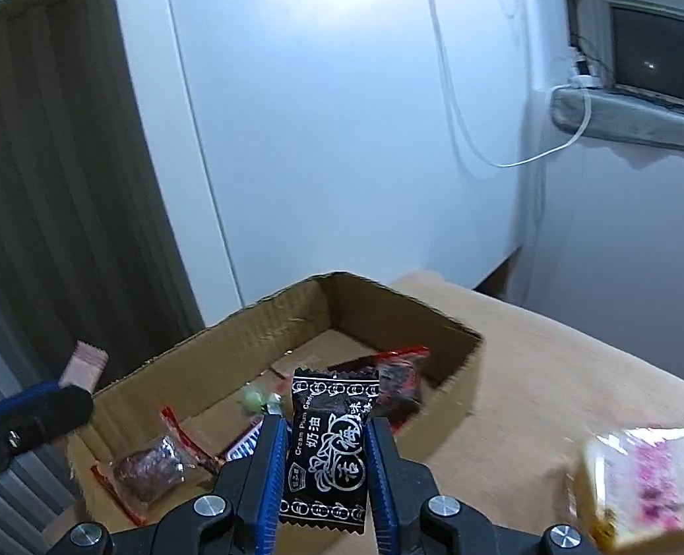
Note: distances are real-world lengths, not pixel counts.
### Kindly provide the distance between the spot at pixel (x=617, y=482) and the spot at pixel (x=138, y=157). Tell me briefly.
Around 365mm.

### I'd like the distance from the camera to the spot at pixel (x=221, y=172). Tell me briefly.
Approximately 288mm.

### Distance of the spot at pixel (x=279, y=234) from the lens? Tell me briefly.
Close to 347mm.

